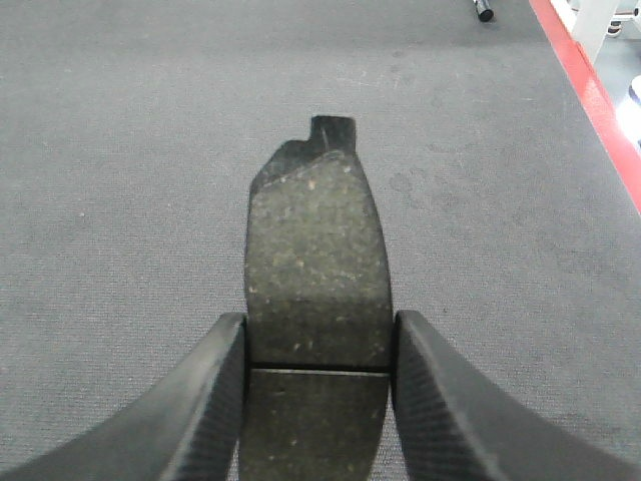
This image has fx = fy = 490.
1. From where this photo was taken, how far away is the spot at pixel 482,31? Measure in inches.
24.6
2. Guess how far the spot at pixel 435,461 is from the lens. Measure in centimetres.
8.8
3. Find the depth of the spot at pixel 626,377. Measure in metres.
0.319
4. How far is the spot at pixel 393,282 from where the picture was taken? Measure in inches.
14.6
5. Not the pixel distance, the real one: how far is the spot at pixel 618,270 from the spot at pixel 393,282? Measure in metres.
0.170
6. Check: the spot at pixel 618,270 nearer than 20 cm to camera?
No.
